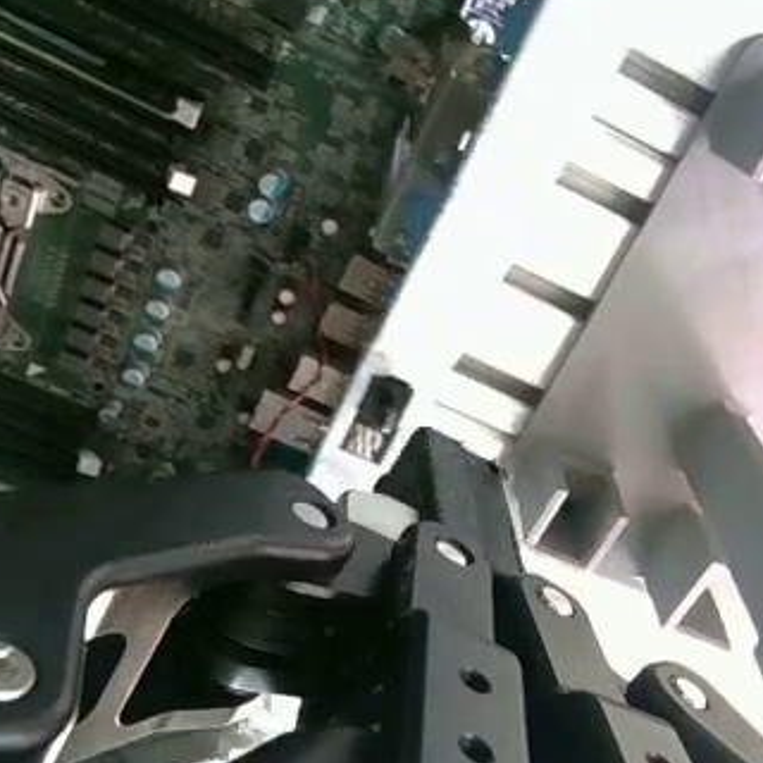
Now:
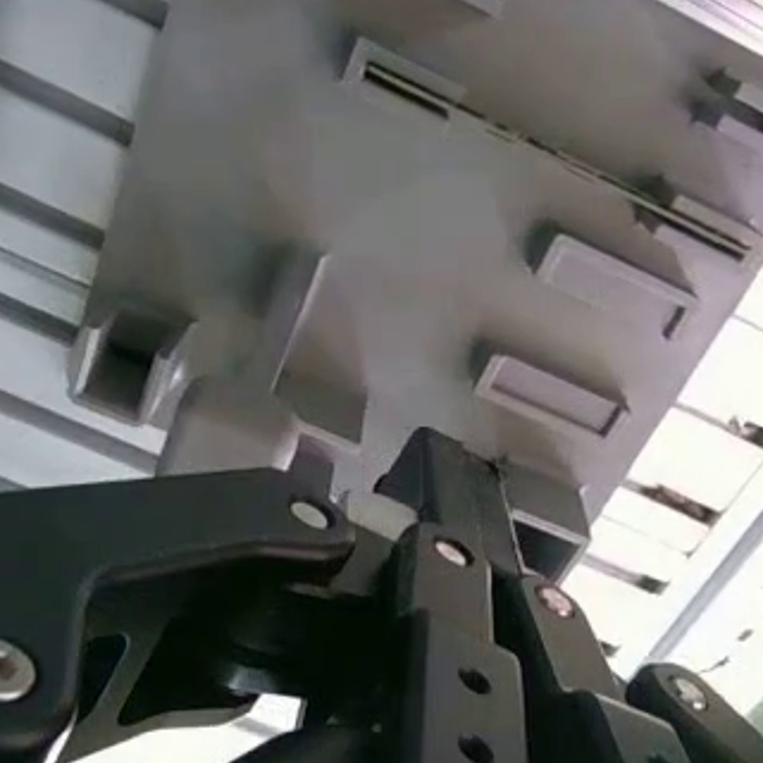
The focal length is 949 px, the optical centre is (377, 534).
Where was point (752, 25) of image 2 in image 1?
out of view
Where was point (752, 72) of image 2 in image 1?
out of view
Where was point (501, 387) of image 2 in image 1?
out of view
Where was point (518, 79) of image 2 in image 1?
out of view
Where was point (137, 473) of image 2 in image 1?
hidden
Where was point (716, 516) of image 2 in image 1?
out of view
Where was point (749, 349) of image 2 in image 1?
out of view
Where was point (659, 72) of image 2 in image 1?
out of view
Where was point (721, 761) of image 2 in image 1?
on the gripper
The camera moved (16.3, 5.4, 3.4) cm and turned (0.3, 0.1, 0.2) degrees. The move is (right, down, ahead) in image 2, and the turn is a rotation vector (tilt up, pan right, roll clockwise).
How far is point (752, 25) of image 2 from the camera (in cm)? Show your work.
In image 1: out of view, so can't triangulate
Depth by eye ≈ 29.8 cm
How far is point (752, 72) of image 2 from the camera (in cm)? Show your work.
In image 1: out of view, so can't triangulate
Depth by eye ≈ 29.8 cm
